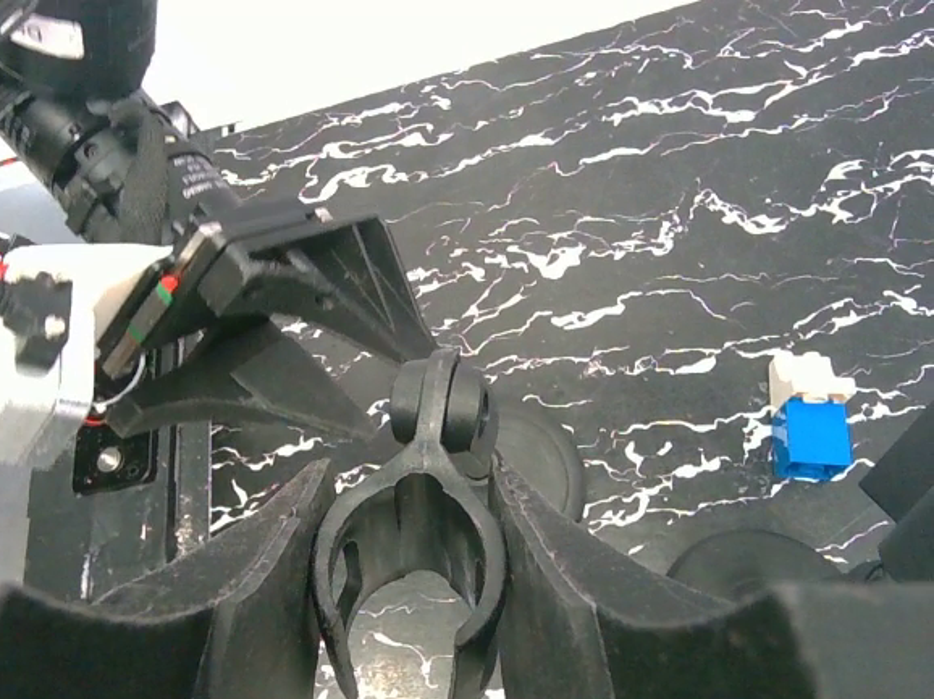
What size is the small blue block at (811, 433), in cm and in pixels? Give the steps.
Real span ≈ 4.6 cm
Edges: (811, 402), (811, 478)
Span in pixels = 478 - 402 = 76 px
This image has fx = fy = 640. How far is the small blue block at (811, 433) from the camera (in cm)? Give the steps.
Depth = focal length · real span / span in pixels = 640 · 4.6 / 76 = 38.7 cm
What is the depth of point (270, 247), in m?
0.209
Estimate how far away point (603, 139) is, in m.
0.523
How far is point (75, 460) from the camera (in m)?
0.510
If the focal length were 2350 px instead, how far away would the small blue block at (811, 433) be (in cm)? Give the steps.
Depth = focal length · real span / span in pixels = 2350 · 4.6 / 76 = 142.2 cm
